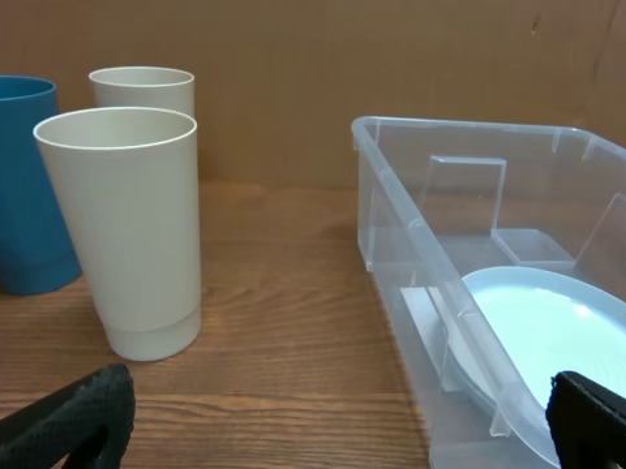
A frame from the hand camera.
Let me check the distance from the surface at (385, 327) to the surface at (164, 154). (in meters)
That's roughly 0.224 m.
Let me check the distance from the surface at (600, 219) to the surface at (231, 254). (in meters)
That's roughly 0.397 m.
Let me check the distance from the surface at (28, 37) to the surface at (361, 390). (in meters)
That's roughly 0.559 m.
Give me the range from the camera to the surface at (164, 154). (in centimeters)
I'd estimate 24.6 cm.
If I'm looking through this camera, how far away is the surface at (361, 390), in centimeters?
Somewhere near 30.2 cm.
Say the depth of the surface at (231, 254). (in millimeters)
Around 452 mm.
